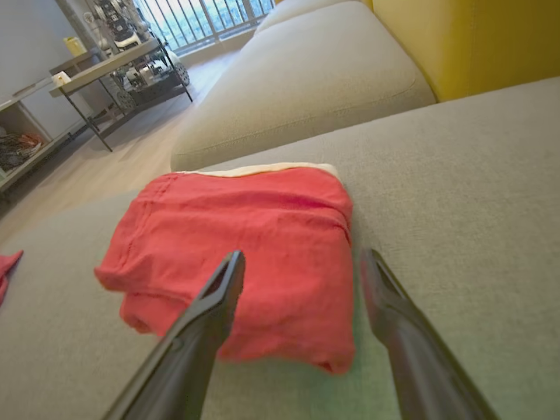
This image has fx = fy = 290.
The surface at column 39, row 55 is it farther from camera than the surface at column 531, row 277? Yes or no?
yes
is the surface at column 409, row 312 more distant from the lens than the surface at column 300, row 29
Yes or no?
no
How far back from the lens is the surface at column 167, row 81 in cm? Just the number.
267.8
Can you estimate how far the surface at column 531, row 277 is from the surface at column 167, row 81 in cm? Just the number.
300.2
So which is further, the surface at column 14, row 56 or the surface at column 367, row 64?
surface at column 14, row 56
